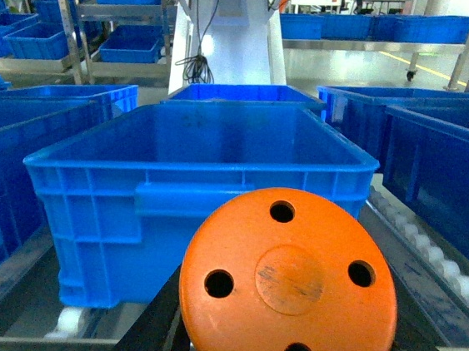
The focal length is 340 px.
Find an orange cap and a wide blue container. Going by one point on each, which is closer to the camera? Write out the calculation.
Orange cap: pixel (288, 300), depth ≈ 6.3 cm
Wide blue container: pixel (127, 189), depth ≈ 29.0 cm
Comparison: 6.3 < 29.0
Closer to the camera: orange cap
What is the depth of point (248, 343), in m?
0.062
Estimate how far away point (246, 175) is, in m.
0.281
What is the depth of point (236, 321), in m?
0.063
